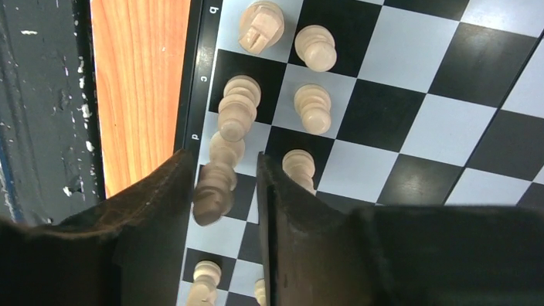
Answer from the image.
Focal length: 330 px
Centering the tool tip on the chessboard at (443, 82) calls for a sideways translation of 9.6 centimetres right.
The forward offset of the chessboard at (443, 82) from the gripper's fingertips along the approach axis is 2.2 centimetres.
